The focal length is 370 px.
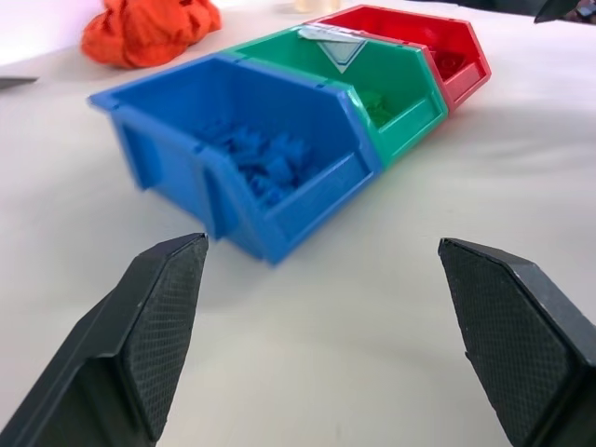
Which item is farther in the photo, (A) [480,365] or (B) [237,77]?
(B) [237,77]

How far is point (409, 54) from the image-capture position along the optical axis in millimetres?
331

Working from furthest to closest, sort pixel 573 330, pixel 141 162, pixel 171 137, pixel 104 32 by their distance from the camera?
pixel 104 32, pixel 141 162, pixel 171 137, pixel 573 330

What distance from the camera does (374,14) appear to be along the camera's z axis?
459 mm

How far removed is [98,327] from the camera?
0.060 m

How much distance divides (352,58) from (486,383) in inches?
14.08

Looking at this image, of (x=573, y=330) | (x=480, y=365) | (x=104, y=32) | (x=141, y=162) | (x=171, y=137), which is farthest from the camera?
(x=104, y=32)

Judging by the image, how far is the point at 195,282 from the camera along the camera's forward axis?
92mm

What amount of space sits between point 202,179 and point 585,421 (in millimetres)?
200

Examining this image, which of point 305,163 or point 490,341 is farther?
point 305,163

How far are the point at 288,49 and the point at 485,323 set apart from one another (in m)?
0.379

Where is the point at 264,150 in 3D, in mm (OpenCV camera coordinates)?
(-28, -64, 315)

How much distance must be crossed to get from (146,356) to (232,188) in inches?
5.83

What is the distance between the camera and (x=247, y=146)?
1.056 ft

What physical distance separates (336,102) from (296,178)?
0.065m

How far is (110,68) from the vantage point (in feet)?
1.825

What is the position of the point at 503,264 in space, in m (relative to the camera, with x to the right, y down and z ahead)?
(0.042, 0.008, 0.074)

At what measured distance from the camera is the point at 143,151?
271mm

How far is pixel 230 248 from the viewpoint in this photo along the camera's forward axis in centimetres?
26.1

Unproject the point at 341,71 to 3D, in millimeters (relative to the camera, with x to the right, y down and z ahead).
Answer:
(47, -163, 386)

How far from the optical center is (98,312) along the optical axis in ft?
0.207

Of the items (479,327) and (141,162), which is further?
(141,162)

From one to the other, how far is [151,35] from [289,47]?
24.0 cm
